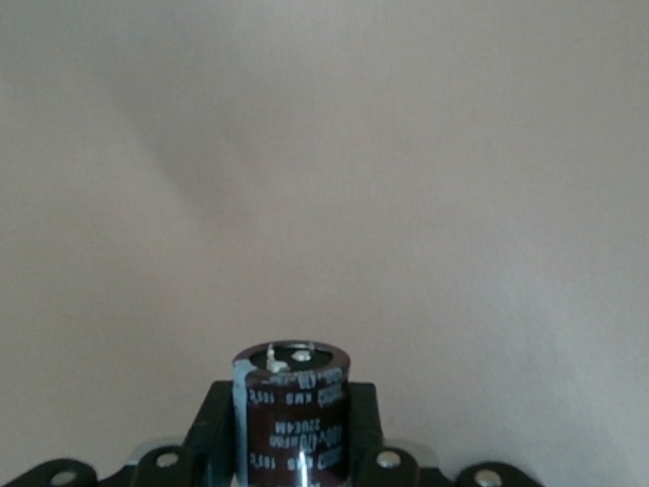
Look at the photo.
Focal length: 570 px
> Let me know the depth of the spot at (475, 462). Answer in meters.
approx. 0.314 m
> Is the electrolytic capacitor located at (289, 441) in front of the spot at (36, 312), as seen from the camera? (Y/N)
Y
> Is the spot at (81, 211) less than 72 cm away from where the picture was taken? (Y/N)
Y
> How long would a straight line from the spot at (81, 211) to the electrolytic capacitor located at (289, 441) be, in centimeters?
approx. 20.5 cm
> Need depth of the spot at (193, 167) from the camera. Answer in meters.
approx. 0.284 m
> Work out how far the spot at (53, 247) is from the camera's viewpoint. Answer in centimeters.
approx. 29.8 cm
